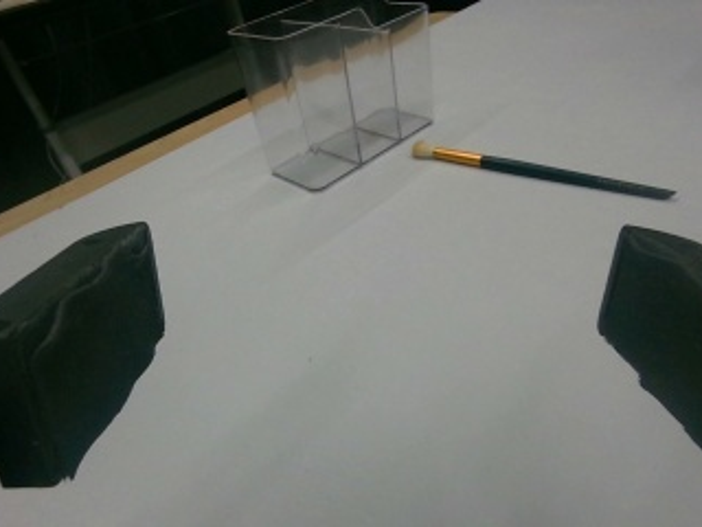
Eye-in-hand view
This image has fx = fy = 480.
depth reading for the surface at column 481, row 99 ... 15.9 inches.
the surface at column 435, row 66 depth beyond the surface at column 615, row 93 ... 4.6 inches.
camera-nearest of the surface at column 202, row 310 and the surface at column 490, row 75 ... The surface at column 202, row 310.
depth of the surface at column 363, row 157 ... 13.5 inches.
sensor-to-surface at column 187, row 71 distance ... 68.5 inches.
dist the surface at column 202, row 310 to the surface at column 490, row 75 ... 13.7 inches.
